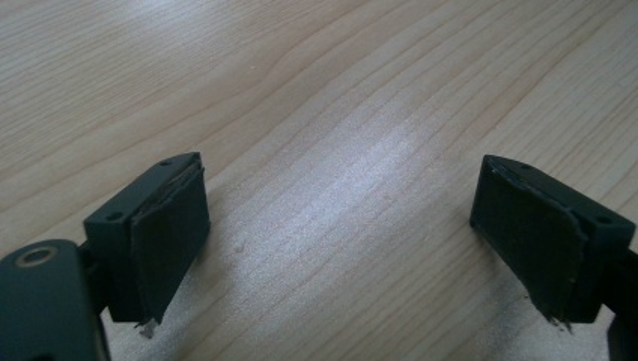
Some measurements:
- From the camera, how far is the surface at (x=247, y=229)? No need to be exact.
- 10cm
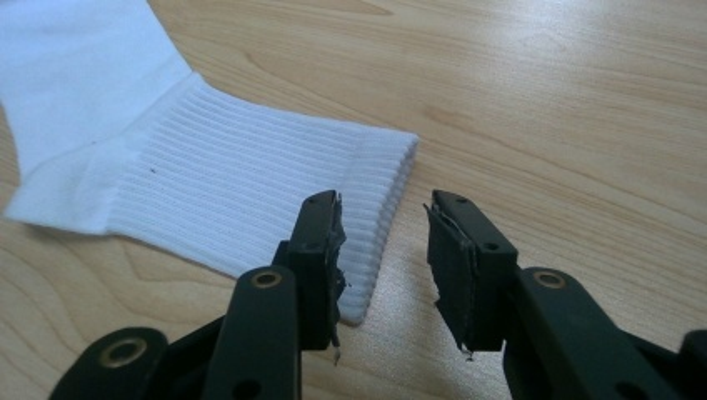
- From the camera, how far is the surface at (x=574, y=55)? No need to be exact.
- 16cm
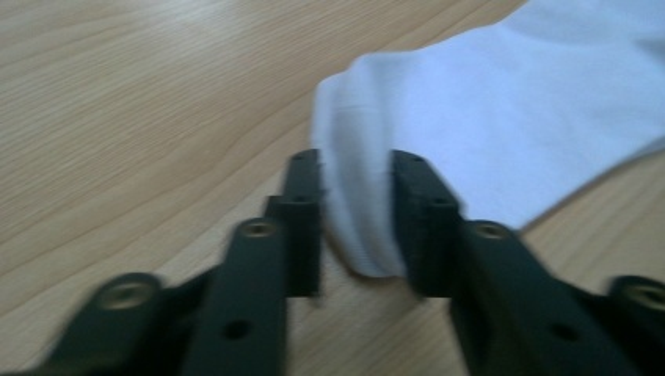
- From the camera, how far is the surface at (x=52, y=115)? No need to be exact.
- 14cm
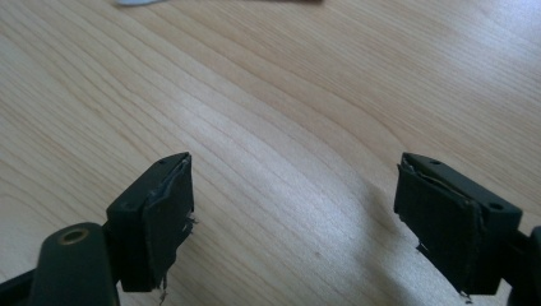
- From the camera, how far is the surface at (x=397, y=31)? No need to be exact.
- 15cm
